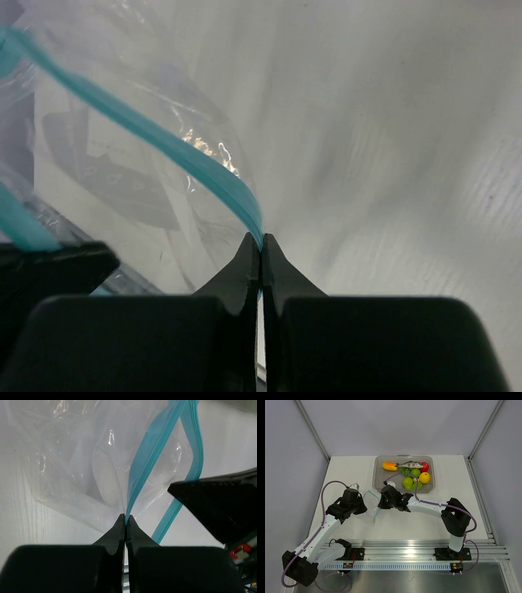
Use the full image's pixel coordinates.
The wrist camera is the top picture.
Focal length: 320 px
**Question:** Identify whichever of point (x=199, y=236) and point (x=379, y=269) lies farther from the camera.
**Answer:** point (x=199, y=236)

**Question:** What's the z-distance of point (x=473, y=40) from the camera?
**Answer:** 17.4cm

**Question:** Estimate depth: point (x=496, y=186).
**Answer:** 18.0cm

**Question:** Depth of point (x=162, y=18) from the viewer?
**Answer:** 28.9cm

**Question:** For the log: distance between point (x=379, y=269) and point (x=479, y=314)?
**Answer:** 6.3cm

